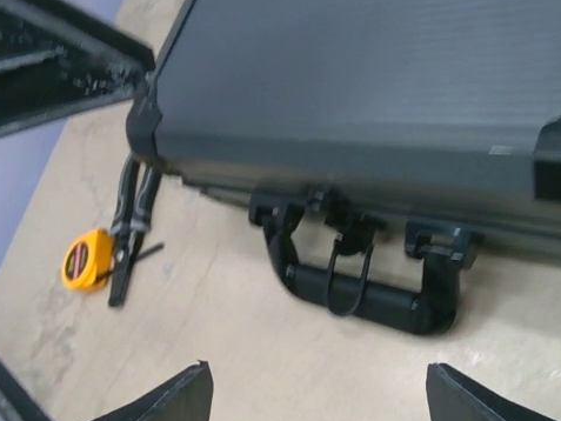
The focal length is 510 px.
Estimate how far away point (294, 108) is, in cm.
27.0
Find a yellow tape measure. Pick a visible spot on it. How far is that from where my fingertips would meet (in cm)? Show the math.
Where the fingertips would meet: pixel (318, 370), depth ≈ 14.6 cm
Yellow tape measure: pixel (87, 264), depth ≈ 49.5 cm
Ahead = object depth − fingertip depth = 49.5 − 14.6 = 34.9 cm
Right of the fingertips ≈ -23.0 cm
Down from the fingertips ≈ -1.6 cm
Straight-line distance = √(ahead² + right² + down²) = √(34.9² + (-23.0)² + (-1.6)²) = 41.8 cm
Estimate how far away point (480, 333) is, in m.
0.278
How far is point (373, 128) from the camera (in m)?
0.234
